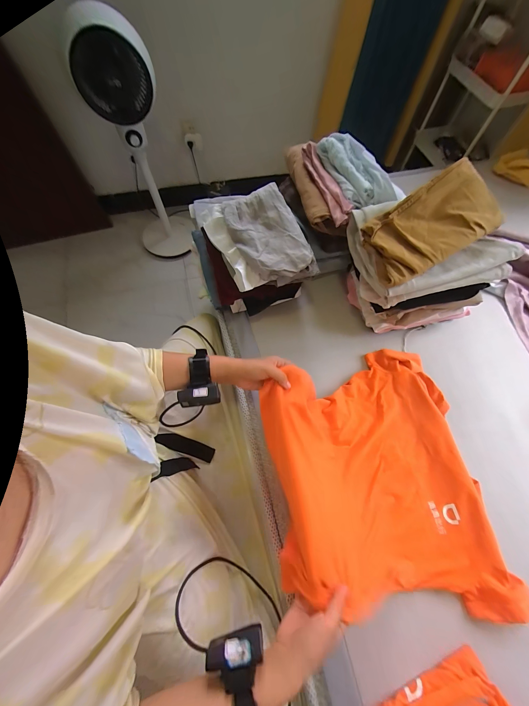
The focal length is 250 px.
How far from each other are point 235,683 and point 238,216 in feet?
2.45

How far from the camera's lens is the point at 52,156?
1295mm

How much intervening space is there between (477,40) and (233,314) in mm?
1589

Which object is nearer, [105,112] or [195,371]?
[195,371]

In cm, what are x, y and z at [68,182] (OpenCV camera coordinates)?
(-104.7, -91.5, 138.1)

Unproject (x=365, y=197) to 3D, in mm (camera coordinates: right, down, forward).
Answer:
(235, -359, 578)

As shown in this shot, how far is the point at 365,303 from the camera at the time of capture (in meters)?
0.63

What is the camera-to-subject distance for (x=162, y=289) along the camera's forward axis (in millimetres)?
1369

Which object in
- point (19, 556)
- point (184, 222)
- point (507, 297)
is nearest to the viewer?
point (19, 556)

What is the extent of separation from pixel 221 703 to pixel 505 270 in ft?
2.62

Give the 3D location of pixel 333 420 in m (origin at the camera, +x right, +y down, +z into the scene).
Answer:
(0.152, 0.147, 0.553)

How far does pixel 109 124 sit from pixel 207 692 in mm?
1465

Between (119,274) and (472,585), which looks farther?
(119,274)

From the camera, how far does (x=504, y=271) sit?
48.7 centimetres

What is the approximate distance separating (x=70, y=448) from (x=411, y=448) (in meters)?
0.59

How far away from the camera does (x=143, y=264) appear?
1.46m

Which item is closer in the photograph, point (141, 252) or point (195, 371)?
point (195, 371)

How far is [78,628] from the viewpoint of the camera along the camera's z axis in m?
0.22

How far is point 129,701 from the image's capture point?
289 millimetres

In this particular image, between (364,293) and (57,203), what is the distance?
176.8 cm

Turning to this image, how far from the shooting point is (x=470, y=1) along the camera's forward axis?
3.231ft

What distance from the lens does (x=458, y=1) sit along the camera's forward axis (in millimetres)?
984

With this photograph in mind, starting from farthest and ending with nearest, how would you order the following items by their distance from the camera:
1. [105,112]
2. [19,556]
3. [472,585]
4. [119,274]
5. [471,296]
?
[119,274]
[105,112]
[471,296]
[472,585]
[19,556]
